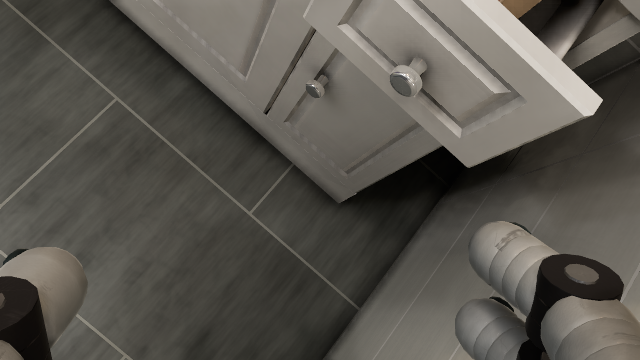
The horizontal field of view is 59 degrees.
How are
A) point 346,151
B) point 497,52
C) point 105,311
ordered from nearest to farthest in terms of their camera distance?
point 497,52, point 346,151, point 105,311

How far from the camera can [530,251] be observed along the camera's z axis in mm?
124

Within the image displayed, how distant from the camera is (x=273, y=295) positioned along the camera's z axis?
0.99m

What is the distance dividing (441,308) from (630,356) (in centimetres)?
67.4

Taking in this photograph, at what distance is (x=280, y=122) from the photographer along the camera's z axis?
3.033ft

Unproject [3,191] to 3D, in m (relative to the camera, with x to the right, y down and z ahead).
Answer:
(-0.506, 0.018, 0.906)

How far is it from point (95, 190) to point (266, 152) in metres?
0.30

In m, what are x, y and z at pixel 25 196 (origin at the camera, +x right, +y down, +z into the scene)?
(-0.474, 0.027, 0.913)

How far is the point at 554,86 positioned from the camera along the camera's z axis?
14.26 inches

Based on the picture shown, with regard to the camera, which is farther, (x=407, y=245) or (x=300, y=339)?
(x=407, y=245)

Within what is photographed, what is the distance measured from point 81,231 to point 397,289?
52.7 centimetres

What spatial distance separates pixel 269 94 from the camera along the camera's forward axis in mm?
867

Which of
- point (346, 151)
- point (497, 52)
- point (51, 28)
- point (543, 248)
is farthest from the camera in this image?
point (51, 28)

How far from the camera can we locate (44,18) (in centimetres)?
97.8

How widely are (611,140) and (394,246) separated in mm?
466

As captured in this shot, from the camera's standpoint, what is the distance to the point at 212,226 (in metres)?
0.98

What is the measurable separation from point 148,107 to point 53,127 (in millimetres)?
157

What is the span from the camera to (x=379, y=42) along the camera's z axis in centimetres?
44.5

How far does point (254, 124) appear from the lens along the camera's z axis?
101.9cm

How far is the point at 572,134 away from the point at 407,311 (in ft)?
1.14

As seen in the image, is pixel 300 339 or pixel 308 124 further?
pixel 300 339

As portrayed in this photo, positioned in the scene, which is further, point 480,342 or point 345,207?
point 345,207

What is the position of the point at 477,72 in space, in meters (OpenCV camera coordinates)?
(0.111, -0.076, 0.401)
